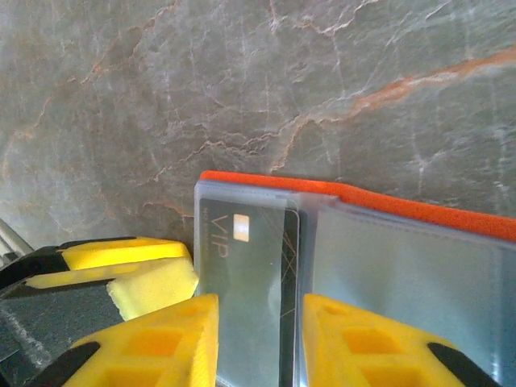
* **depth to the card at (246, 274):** 13 cm.
